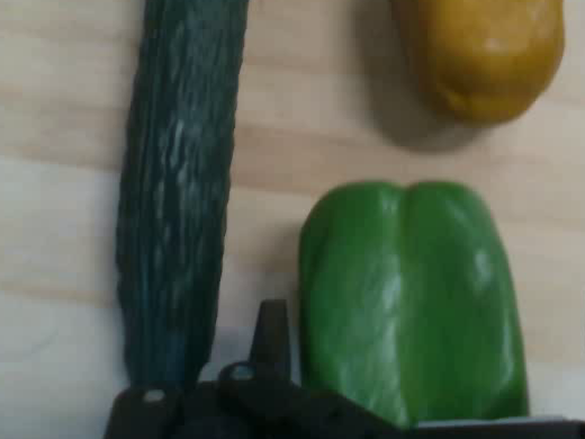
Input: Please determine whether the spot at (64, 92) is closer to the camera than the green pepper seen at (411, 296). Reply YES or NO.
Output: NO.
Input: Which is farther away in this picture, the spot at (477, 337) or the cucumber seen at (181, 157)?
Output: The cucumber seen at (181, 157).
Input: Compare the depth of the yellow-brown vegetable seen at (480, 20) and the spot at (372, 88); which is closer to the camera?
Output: The yellow-brown vegetable seen at (480, 20).
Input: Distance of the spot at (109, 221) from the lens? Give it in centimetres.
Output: 24.2 cm.
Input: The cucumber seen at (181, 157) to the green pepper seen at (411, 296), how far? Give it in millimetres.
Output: 83 mm.
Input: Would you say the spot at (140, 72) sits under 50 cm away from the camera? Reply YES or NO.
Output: YES.
